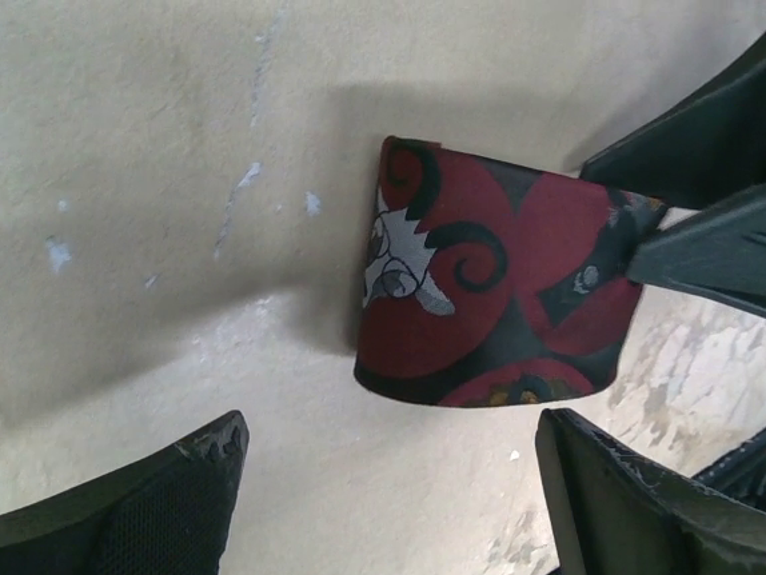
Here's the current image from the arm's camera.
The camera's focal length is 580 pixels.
viewer distance to the dark maroon patterned fabric necktie:
167 millimetres
width (the dark maroon patterned fabric necktie):
89 millimetres
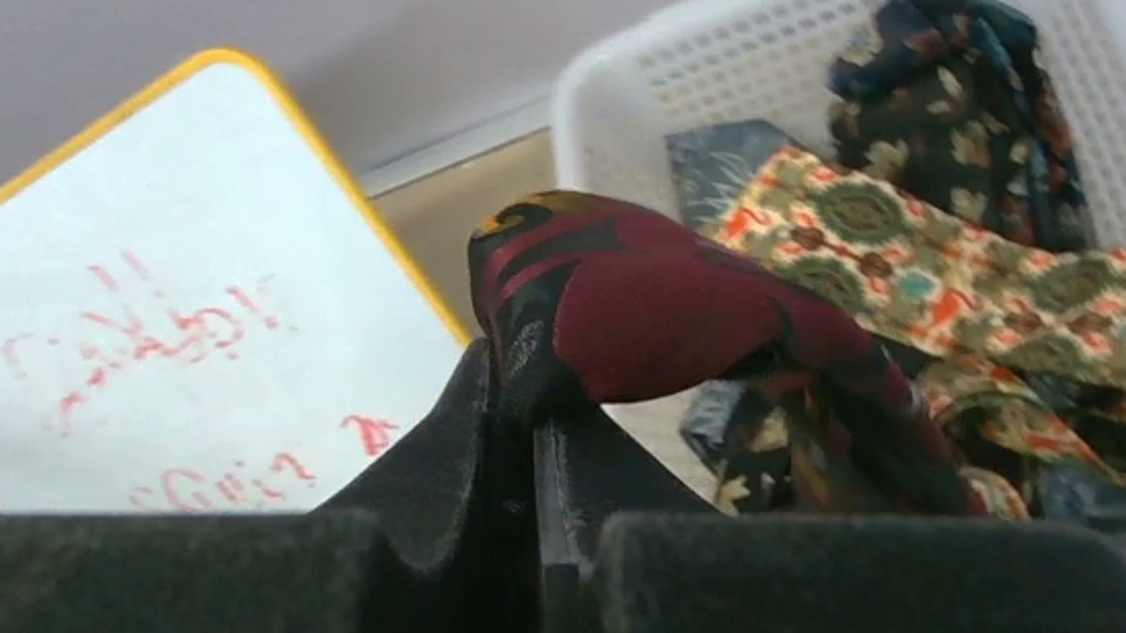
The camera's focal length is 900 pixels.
viewer distance to the fabric at pixel column 950, row 126:
438 millimetres
width (the fabric at pixel column 950, row 126):
117 millimetres
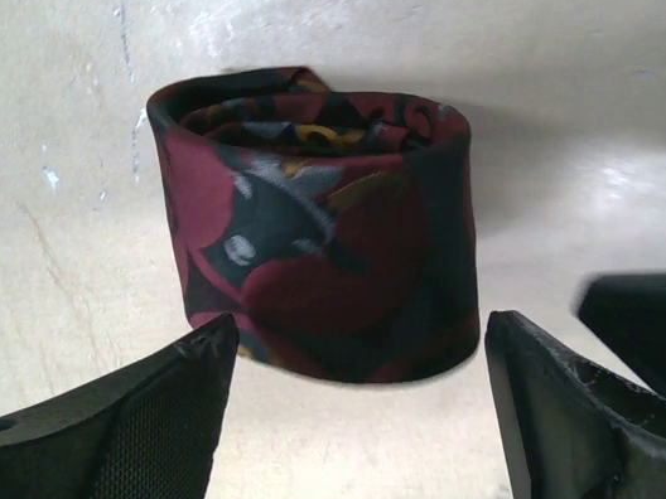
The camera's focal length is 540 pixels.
viewer distance to the dark maroon patterned fabric necktie:
120 millimetres
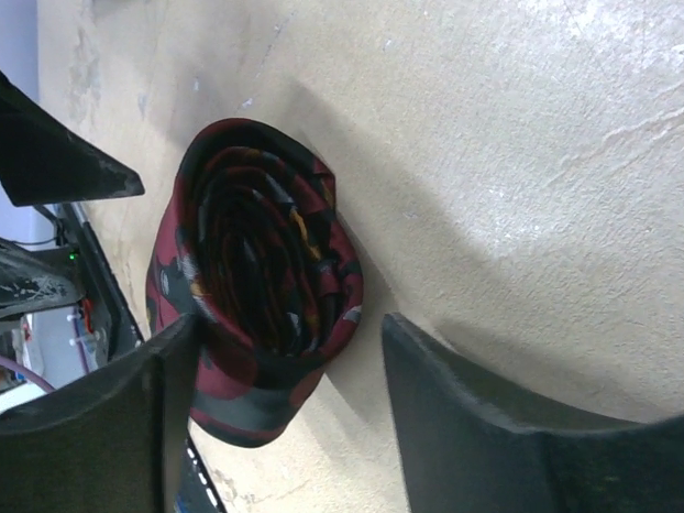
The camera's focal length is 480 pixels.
viewer distance to the dark maroon patterned fabric necktie:
177 millimetres
